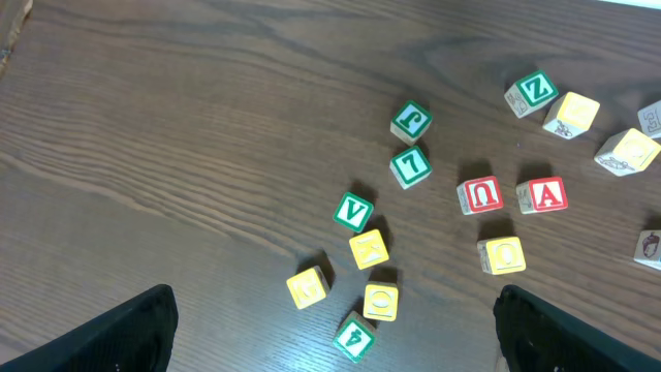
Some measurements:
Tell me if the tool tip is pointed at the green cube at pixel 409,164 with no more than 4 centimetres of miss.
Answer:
No
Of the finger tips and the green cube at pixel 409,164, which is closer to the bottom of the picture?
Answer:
The finger tips
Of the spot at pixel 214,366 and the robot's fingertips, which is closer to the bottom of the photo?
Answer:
The spot at pixel 214,366
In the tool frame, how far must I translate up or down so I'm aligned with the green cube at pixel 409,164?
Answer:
Down 5.1 centimetres
